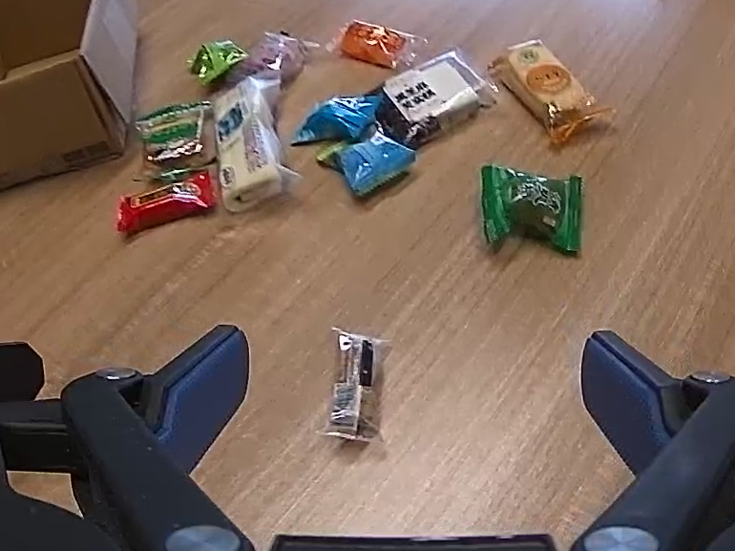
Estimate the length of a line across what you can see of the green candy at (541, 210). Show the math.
Real size ≈ 6.4 cm
Edges: (480, 205), (582, 214)
Size in the image = √((582 - 480)² + (214 - 205)²) = 102 px
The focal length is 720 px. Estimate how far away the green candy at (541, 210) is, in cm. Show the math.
Distance from the camera = focal length · real size / size in the image = 720 · 6.4 / 102 = 45.2 cm
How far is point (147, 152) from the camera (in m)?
0.52
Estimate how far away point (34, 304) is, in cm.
44.3
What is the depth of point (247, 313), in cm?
42.1
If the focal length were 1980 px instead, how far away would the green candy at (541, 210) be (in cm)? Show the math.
Distance from the camera = focal length · real size / size in the image = 1980 · 6.4 / 102 = 124.2 cm
